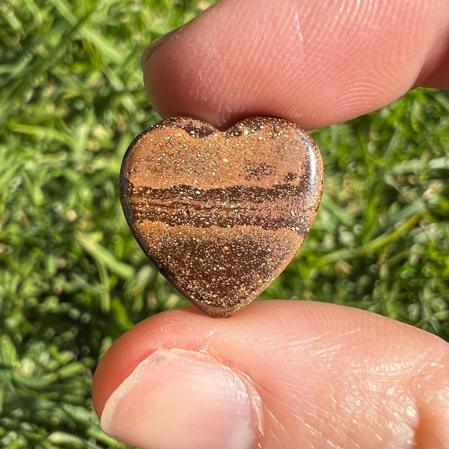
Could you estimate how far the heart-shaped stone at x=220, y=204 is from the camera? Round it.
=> 7 cm.
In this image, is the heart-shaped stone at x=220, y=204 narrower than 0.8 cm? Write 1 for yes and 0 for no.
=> 0
